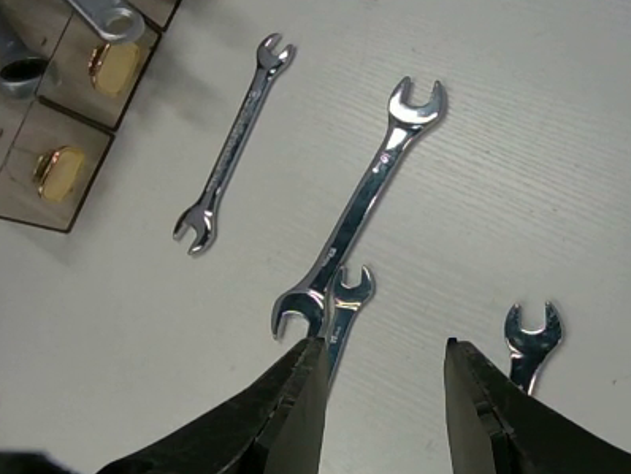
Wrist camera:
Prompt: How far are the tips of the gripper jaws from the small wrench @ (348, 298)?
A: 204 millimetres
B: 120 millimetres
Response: A

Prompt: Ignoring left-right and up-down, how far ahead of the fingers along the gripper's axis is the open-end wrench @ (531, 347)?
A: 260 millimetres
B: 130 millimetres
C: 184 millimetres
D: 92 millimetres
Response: D

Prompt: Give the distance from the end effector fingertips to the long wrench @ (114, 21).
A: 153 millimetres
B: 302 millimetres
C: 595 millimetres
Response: B

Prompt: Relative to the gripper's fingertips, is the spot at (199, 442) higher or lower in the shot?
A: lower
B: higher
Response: A

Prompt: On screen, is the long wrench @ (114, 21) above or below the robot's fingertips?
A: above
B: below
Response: A

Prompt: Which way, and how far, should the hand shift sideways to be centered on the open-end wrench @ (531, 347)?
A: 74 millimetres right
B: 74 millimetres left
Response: A

